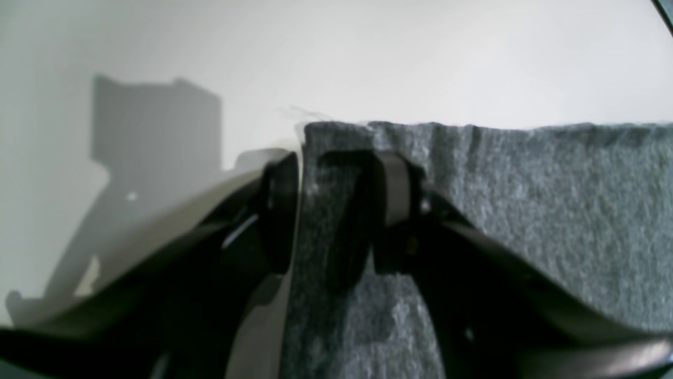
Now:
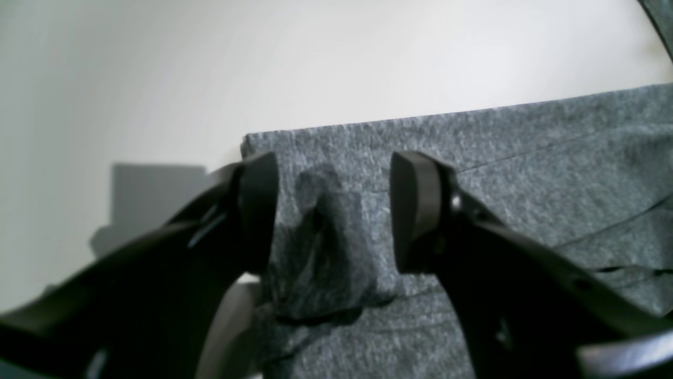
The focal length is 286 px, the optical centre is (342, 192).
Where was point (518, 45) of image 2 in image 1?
out of view
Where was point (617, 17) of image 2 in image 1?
out of view
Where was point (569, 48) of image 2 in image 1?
out of view
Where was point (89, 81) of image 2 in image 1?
out of view
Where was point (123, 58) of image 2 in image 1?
out of view
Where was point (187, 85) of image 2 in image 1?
out of view
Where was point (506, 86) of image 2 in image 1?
out of view
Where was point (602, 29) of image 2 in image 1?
out of view
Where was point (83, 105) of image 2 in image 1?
out of view
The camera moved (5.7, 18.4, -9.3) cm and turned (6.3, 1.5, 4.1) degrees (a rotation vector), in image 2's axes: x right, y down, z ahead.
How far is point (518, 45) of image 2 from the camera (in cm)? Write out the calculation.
In image 1: out of view, so can't triangulate
Depth by eye: about 23.1 cm
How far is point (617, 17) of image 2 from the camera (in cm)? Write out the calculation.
In image 1: out of view, so can't triangulate
Depth by eye: about 26.3 cm
